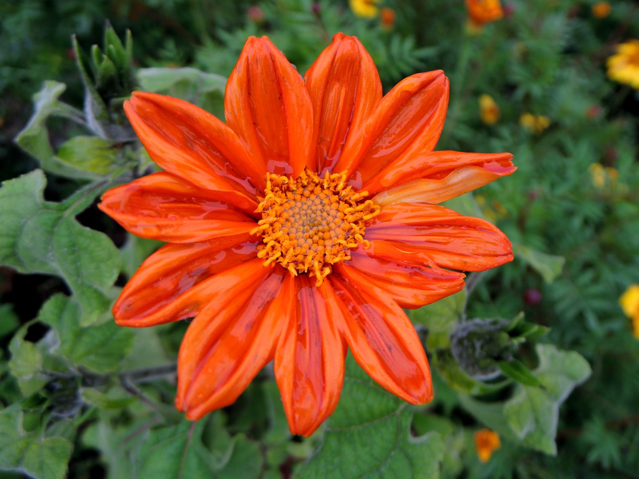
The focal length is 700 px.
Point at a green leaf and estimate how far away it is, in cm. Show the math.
Location: (547, 399)
Edges: (523, 444), (568, 352)
Span in the image = √((568 − 523)² + (444 − 352)²) = 102 px
Physical span ≈ 2.3 cm
Distance = focal length × physical span / span in the image = 700 × 2.3 / 102 = 15.8 cm
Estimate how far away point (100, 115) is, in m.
0.133
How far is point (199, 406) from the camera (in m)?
0.109
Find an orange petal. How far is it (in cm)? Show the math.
Location: (311, 359)
Edges: (306, 276), (306, 435)
Span in the image = 435 − 276 = 159 px
Physical span ≈ 2.7 cm
Distance = focal length × physical span / span in the image = 700 × 2.7 / 159 = 11.9 cm
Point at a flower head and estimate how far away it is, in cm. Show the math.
Location: (301, 228)
Edges: (176, 398), (448, 94)
Span in the image = √((448 − 176)² + (398 − 94)²) = 408 px
Physical span ≈ 7.2 cm
Distance = focal length × physical span / span in the image = 700 × 7.2 / 408 = 12.4 cm
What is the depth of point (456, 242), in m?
0.124
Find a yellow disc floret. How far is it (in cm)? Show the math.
Location: (311, 221)
Edges: (251, 233), (376, 205)
Span in the image = √((376 − 251)² + (233 − 205)²) = 128 px
Physical span ≈ 2.4 cm
Distance = focal length × physical span / span in the image = 700 × 2.4 / 128 = 13.1 cm
